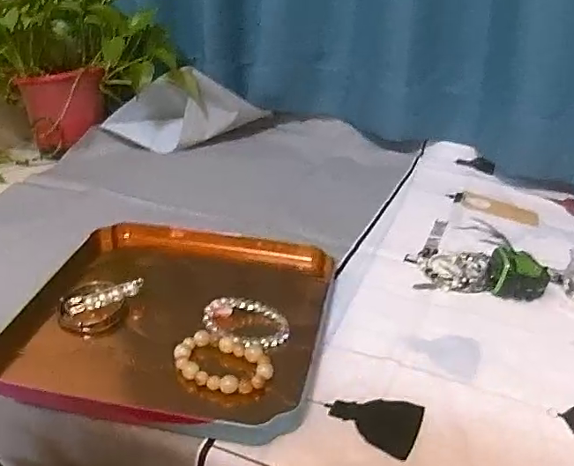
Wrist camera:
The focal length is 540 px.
Operator: Which of these is closer to the viewer: pixel x=329, y=267 or pixel x=340, y=389?
Robot: pixel x=340, y=389
Operator: What's the distance from my viewpoint to pixel x=85, y=0?
Robot: ~0.747 m
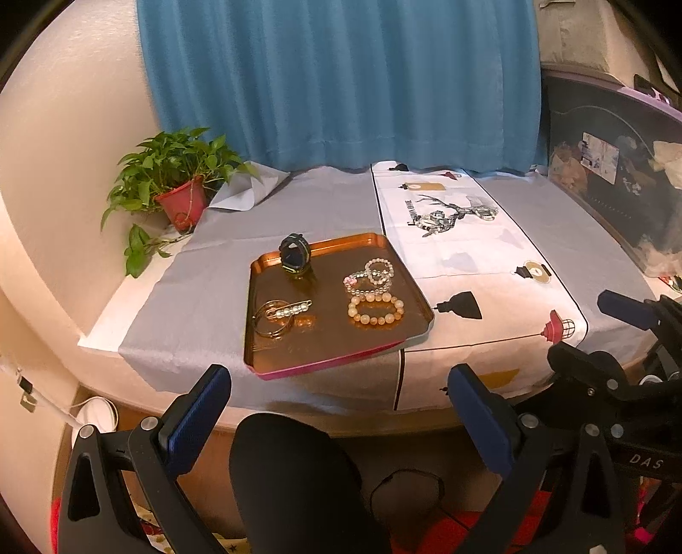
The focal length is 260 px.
Operator: Which of these is closer to the viewer: pixel x=427, y=323 or pixel x=186, y=118?
Robot: pixel x=427, y=323
Operator: What's the distance from my viewpoint to pixel x=333, y=389?
Robot: ~0.345 m
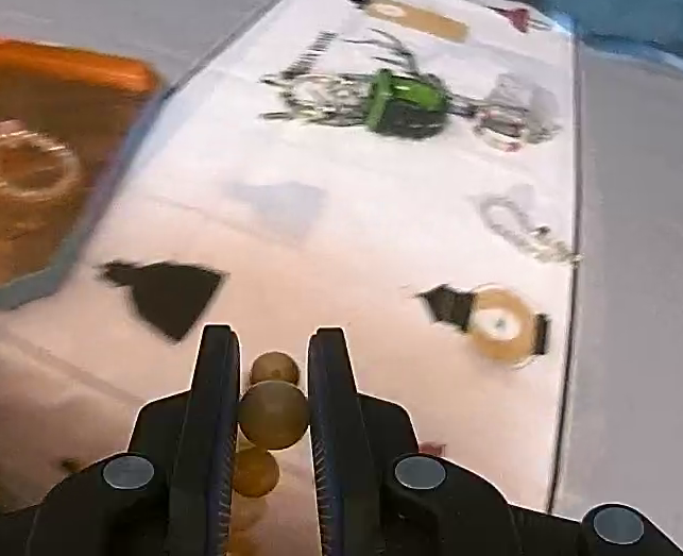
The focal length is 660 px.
Operator: Which of these is closer to the viewer: pixel x=105, y=324 or pixel x=595, y=113?
Robot: pixel x=105, y=324
Operator: What's the distance from my viewpoint to pixel x=518, y=175?
Robot: ~0.479 m
